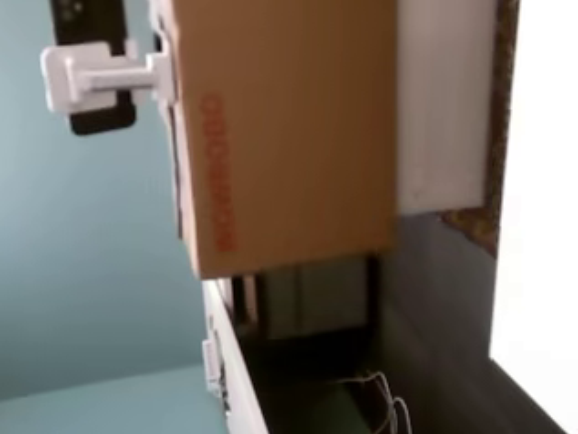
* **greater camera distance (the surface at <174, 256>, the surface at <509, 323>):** The surface at <174, 256>.
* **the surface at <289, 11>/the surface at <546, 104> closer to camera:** The surface at <546, 104>.
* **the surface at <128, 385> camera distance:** 306.4 centimeters.
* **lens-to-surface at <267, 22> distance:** 63.0 centimeters.
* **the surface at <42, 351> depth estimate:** 290.8 centimeters.
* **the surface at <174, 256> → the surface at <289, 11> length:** 238.0 centimeters.
